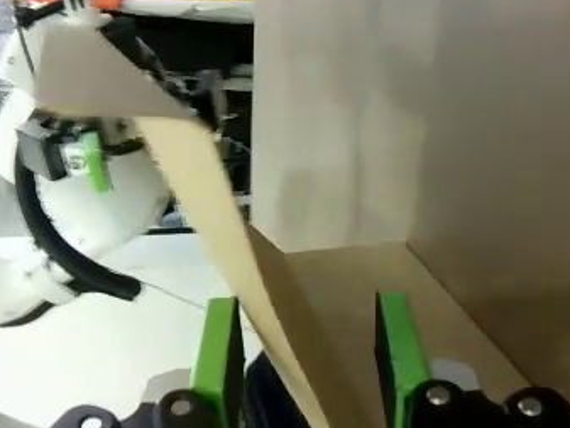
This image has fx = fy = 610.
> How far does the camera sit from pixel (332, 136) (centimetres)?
It's roughly 53.5 centimetres from the lens.
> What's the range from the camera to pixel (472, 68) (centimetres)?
Roughly 30.4 centimetres.
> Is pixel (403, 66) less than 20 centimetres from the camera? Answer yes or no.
No
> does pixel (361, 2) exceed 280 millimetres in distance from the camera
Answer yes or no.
Yes
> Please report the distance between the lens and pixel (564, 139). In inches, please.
The camera is 9.4 inches from pixel (564, 139).
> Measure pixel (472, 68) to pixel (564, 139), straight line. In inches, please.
I get 3.2 inches.
